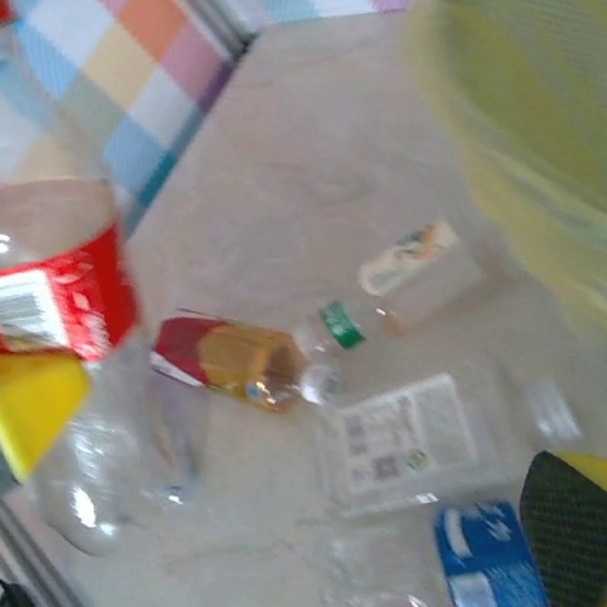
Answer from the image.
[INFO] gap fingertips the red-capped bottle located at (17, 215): 4.6 in
